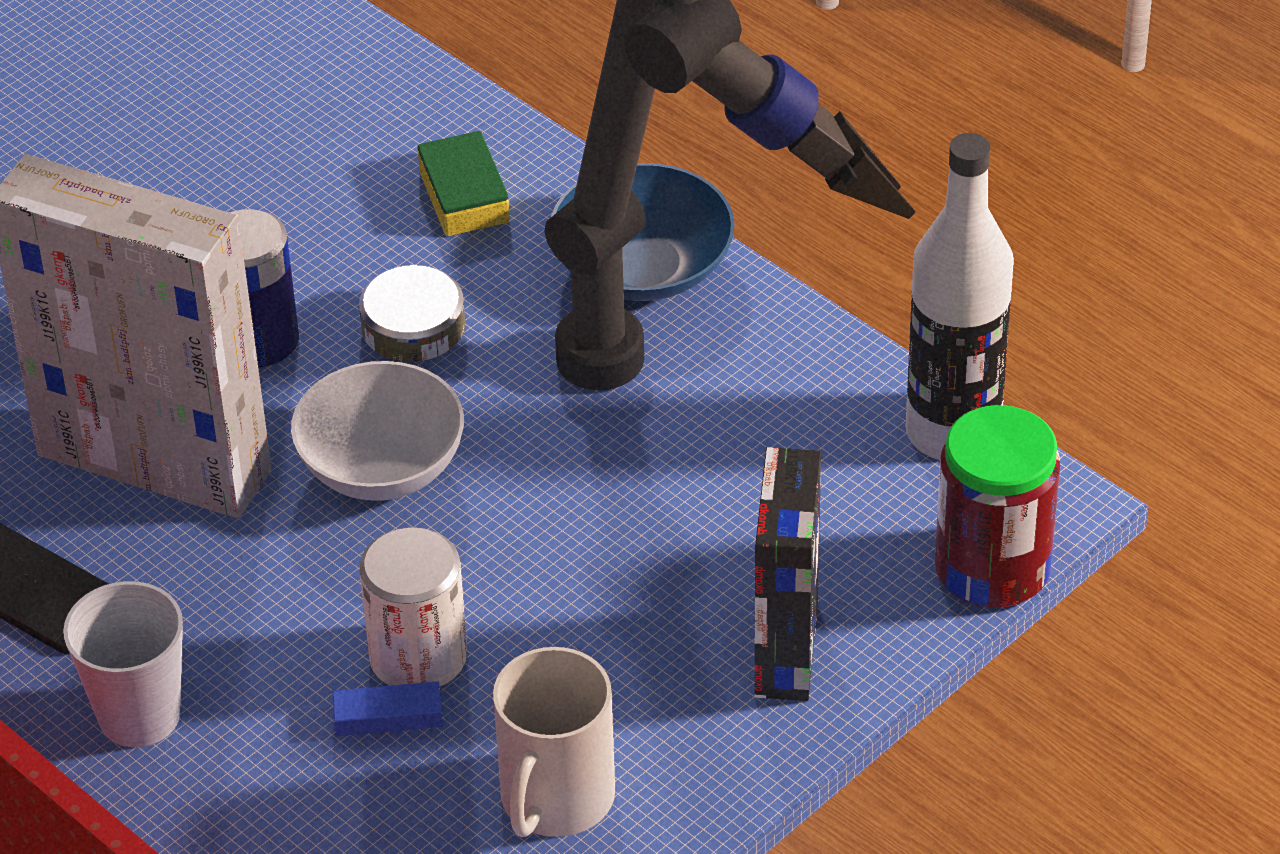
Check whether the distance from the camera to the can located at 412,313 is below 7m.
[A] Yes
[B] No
A
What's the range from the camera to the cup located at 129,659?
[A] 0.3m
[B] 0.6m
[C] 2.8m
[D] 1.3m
C
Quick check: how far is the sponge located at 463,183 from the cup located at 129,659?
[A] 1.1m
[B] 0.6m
B
